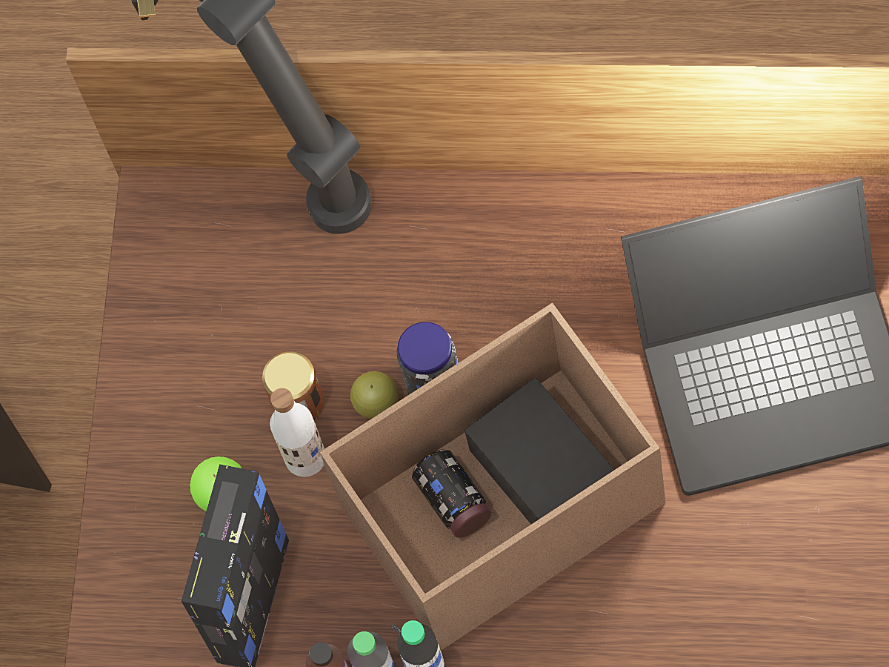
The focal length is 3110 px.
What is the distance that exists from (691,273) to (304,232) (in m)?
0.60

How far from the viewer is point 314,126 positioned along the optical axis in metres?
4.35

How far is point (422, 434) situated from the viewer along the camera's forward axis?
4353 millimetres

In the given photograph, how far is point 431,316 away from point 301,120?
37.5 cm

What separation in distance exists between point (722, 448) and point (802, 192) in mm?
379

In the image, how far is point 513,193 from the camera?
4.58 m

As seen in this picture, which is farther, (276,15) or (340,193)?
(276,15)

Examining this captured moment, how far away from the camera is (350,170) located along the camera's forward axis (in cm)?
458.5

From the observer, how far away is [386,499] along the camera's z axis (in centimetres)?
441.2

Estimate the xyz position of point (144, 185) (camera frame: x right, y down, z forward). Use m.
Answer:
(-0.448, -0.221, 4.646)

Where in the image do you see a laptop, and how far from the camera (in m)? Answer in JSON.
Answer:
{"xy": [764, 335], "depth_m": 4.441}

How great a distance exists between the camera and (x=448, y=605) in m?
4.19

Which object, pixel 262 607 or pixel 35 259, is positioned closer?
pixel 262 607

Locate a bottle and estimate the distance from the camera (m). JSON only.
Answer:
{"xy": [369, 651], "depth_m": 4.198}

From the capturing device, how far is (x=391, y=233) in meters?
4.57

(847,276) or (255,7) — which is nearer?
(255,7)

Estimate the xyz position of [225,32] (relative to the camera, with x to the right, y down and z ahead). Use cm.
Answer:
(-29.3, -40.3, 415.9)

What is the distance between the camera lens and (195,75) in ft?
14.34

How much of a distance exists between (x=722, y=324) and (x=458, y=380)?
0.42 m
